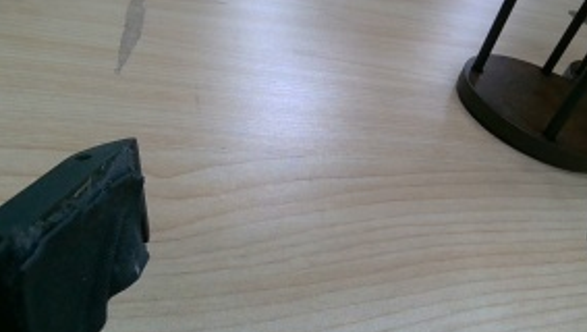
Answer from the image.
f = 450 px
[INFO] camera range to pixel (x=204, y=173) (centimetres): 17.5
[INFO] measured depth of pixel (x=19, y=67) (centimetres): 19.9
[INFO] camera depth of pixel (x=28, y=160) (centimetres): 16.2
[INFO] less depth (pixel (x=310, y=158) vs pixel (x=397, y=67)): pixel (x=310, y=158)
[INFO] viewer distance to pixel (x=52, y=84) (centimetres): 19.5
[INFO] depth reading for pixel (x=382, y=152) (centimetres): 21.0
[INFO] pixel (x=28, y=160) to pixel (x=382, y=152) dist (centimetres): 14.2
